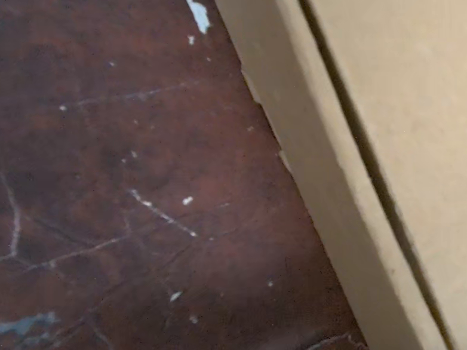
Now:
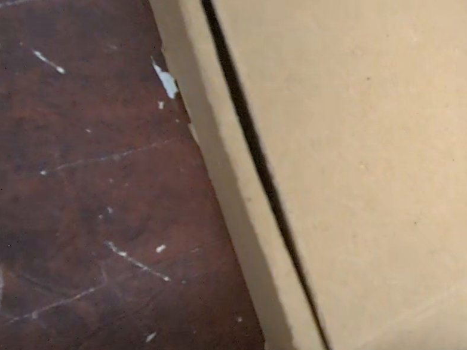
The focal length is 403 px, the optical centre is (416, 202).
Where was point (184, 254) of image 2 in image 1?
[212, 209]
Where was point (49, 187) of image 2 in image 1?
[69, 125]
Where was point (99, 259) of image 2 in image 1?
[122, 208]
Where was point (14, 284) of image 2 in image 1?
[31, 229]
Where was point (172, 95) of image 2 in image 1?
[204, 29]
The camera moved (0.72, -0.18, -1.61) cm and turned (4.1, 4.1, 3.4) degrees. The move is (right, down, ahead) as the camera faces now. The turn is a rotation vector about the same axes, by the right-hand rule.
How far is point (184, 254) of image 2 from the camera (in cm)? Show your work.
Same point in image 1: (212, 209)
Lens distortion: small
Corrected for the turn = (212, 209) rotated by (-4.1, -4.1, -3.4) degrees = (175, 252)
Parallax in x = 175 - 184 = -9 px, too small to triangulate
Depth ≈ 12.1 cm
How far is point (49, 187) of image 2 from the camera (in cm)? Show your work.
Same point in image 1: (69, 125)
Lens distortion: small
Corrected for the turn = (69, 125) rotated by (-4.1, -4.1, -3.4) degrees = (16, 173)
Parallax in x = 16 - 49 = -33 px
Pixels from centre = 16 - 416 = -400 px
Depth = (focal length * move right - pixels from centre * move ahead) / parallax = (403 * 0.72 - (-400) * (-1.61)) / (-33) = (290.16 - 644) / (-33) = -353.84 / (-33) = 10.7 cm
